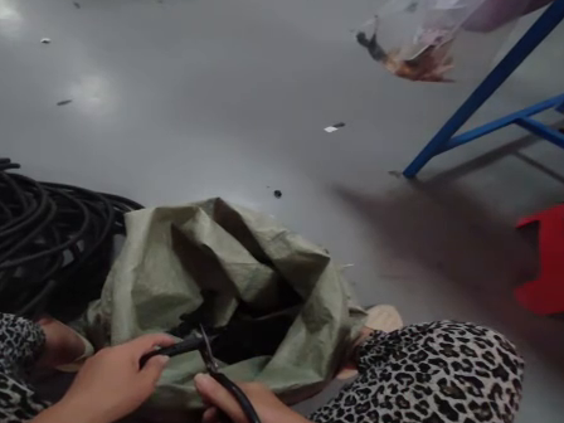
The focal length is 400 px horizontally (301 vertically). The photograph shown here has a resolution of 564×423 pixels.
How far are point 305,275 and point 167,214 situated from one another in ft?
0.963

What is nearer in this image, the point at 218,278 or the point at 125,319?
the point at 125,319

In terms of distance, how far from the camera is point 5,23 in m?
1.526

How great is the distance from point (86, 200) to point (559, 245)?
1132 mm

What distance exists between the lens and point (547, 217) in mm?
1129

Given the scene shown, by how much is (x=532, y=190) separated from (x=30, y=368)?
4.821ft

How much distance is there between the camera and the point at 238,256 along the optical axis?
71.2 cm

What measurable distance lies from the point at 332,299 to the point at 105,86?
1302 millimetres

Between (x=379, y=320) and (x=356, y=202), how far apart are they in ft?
1.496

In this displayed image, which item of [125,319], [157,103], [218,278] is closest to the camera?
[125,319]

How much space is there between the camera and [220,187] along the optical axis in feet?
3.686

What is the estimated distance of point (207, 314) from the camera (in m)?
0.763

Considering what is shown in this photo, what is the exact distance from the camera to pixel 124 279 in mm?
573

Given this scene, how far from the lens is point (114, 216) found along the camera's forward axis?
893 mm

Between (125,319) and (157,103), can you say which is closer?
(125,319)

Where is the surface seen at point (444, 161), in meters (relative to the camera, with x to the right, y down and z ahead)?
(0.491, -0.204, 1.315)

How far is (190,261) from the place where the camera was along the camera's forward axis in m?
0.772

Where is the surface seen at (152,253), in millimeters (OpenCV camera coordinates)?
(-238, 101, 697)

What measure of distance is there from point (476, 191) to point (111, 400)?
4.190 feet

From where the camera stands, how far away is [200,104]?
1.398 meters

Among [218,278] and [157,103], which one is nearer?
[218,278]

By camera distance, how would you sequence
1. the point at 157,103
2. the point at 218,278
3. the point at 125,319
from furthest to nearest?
the point at 157,103
the point at 218,278
the point at 125,319

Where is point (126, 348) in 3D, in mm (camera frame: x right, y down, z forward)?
(-149, 174, 354)
